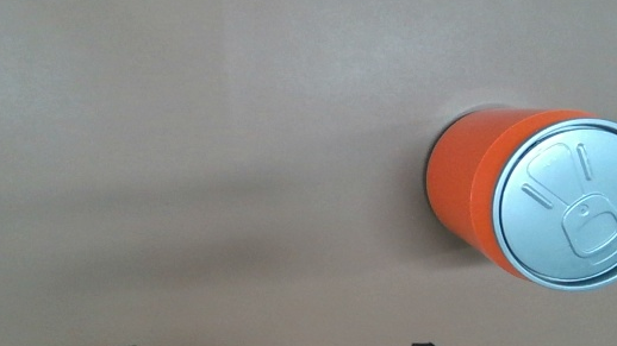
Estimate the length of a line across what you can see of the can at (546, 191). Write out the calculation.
True size ≈ 16.2 cm
Endpoints: (517, 275), (574, 111)
Size in the image = √((574 − 517)² + (275 − 111)²) = 174 px
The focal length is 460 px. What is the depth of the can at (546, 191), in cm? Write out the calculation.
Distance = focal length × true size ÷ size in the image = 460 × 16.2 ÷ 174 = 42.8 cm
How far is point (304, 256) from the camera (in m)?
0.65
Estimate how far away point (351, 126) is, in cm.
61.5
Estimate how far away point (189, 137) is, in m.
0.62
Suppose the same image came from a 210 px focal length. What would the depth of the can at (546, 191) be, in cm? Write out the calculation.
Distance = focal length × true size ÷ size in the image = 210 × 16.2 ÷ 174 = 19.6 cm
